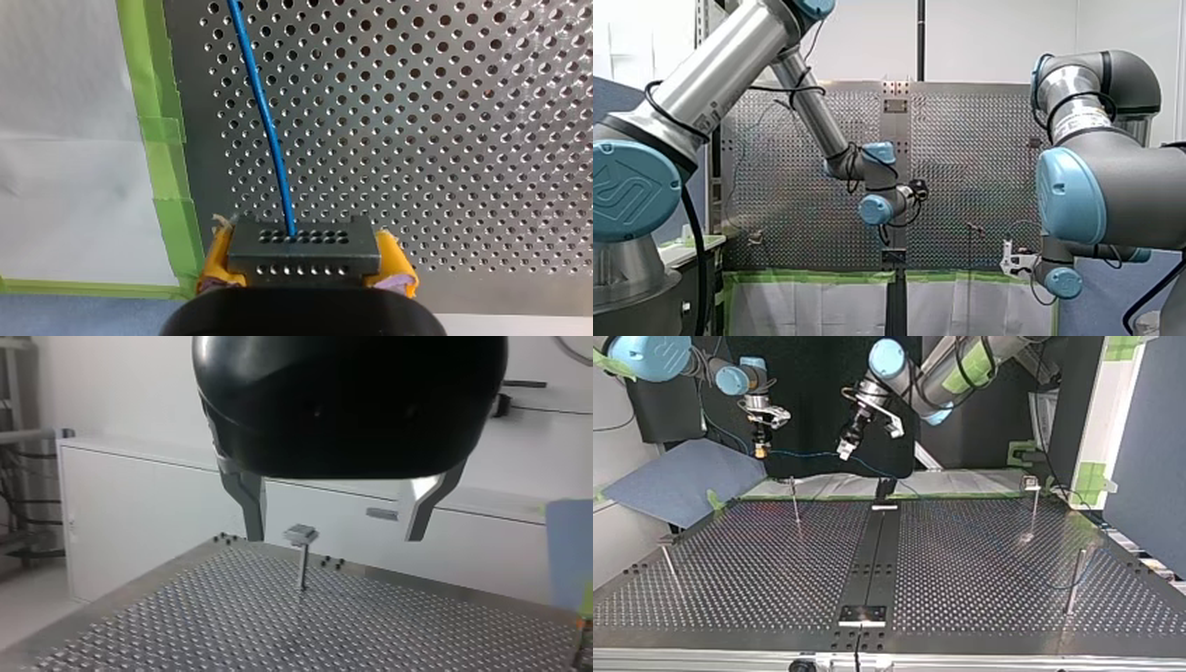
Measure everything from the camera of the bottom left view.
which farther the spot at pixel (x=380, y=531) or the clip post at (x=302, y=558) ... The spot at pixel (x=380, y=531)
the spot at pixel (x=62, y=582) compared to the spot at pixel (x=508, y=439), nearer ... The spot at pixel (x=508, y=439)
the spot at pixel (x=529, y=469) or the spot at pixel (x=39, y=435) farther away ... The spot at pixel (x=39, y=435)
